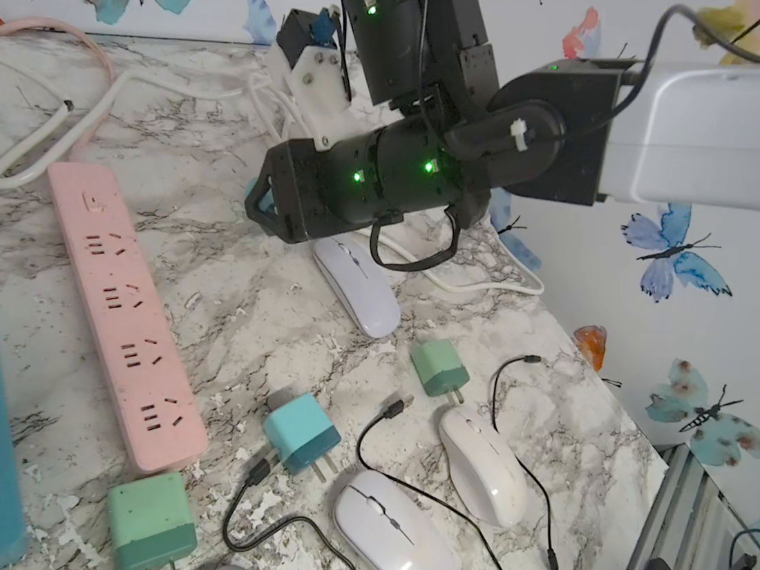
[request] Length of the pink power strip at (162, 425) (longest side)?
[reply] 0.230 meters
